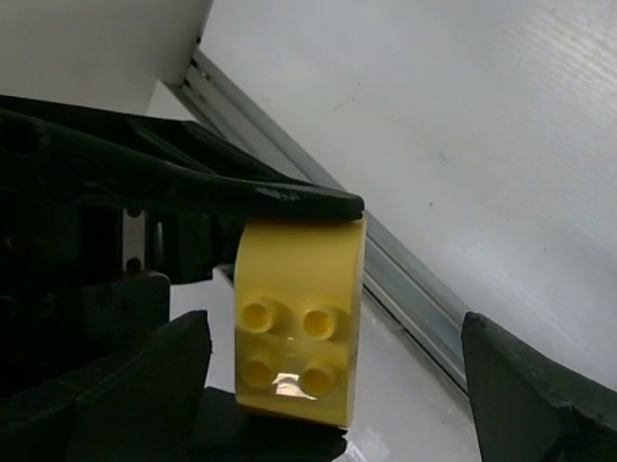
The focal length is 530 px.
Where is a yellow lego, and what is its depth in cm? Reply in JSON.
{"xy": [299, 271], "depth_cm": 13.6}
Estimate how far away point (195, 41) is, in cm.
72.3
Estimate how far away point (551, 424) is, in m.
0.081
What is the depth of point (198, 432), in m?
0.146
